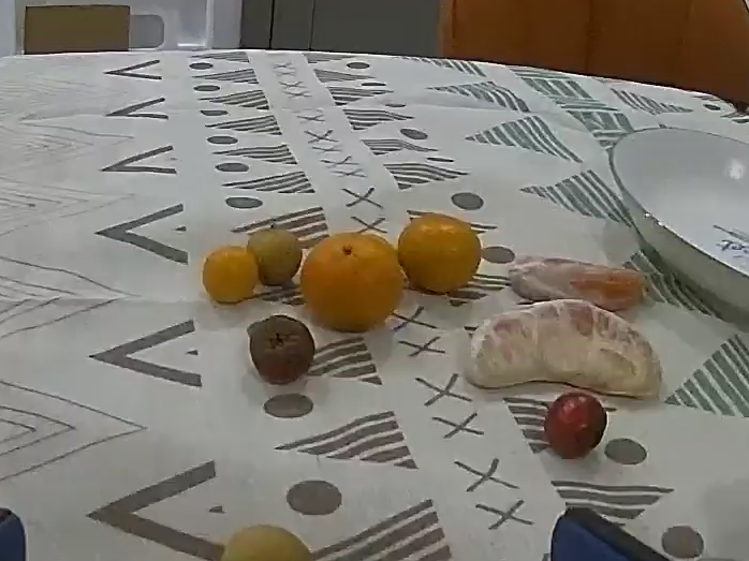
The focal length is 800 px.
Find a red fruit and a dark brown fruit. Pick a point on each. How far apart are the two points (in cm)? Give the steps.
Red fruit: pixel (576, 423), depth ≈ 27.8 cm
Dark brown fruit: pixel (281, 348), depth ≈ 30.1 cm
Gap in the image plane ≈ 11.1 cm
Depth gap = 30.1 - 27.8 = 2.3 cm
Distance = √(gap in the image plane² + depth gap²) = √(11.1² + 2.3²) = 11.3 cm
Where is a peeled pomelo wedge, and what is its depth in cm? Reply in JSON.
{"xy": [563, 348], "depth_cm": 32.0}
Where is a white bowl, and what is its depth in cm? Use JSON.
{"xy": [676, 168], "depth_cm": 46.2}
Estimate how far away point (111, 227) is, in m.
0.380
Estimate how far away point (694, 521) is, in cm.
26.1
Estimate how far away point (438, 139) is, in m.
0.503
